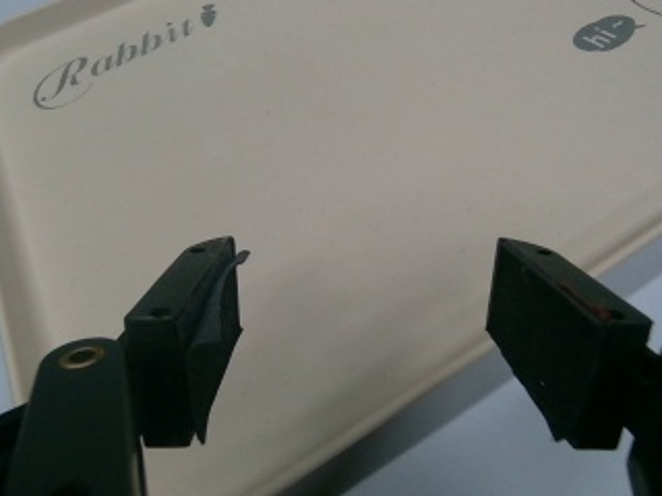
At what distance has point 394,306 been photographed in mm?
179

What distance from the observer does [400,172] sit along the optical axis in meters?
0.205

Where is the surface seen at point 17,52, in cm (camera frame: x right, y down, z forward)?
(-20.7, -12.9, 29.0)

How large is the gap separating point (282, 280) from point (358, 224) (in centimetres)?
4.1

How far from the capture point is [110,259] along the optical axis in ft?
0.677

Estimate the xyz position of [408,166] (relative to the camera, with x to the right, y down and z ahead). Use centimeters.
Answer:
(3.5, -3.7, 20.6)

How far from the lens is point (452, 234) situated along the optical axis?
189 millimetres

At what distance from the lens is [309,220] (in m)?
0.202

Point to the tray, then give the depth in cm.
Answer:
[381,168], 20.8 cm

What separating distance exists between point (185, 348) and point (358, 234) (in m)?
0.130

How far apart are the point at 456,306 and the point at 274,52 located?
0.177 meters

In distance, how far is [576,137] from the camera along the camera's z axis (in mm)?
201

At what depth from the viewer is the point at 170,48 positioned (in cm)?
27.0

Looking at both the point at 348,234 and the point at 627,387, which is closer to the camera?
the point at 627,387

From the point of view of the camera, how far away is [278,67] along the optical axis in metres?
0.250

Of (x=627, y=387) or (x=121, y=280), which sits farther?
(x=121, y=280)

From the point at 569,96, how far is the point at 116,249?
22.4 cm
